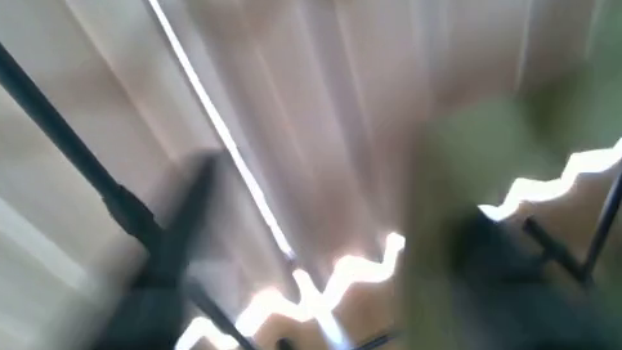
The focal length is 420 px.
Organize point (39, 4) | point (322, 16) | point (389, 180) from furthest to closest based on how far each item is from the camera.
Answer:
1. point (389, 180)
2. point (322, 16)
3. point (39, 4)

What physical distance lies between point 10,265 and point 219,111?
1.719ft

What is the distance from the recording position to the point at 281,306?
1187 millimetres

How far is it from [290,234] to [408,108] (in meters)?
0.394

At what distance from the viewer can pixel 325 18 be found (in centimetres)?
66.9

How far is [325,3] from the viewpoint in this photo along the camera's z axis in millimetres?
652

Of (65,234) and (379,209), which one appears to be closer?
(65,234)

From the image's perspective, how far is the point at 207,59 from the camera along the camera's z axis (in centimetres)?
63.5

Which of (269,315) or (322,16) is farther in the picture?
(269,315)

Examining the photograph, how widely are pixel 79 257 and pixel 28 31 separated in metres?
0.470

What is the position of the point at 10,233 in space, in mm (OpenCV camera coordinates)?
(-546, 106, 720)

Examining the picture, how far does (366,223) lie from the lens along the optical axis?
1.071m

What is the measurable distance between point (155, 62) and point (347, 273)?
32.40 inches

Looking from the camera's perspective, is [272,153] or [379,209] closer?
[272,153]

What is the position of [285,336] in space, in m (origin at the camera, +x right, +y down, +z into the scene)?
(-0.075, 0.451, 1.159)

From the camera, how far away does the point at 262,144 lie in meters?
0.789

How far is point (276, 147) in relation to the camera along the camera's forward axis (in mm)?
813

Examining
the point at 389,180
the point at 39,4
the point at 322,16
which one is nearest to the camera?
the point at 39,4

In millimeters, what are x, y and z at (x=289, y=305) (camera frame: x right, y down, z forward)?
(-66, 370, 1179)

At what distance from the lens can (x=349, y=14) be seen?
2.233 ft

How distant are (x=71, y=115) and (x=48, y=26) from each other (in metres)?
0.134

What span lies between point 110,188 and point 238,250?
0.657m

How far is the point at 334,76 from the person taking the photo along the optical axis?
0.747 metres
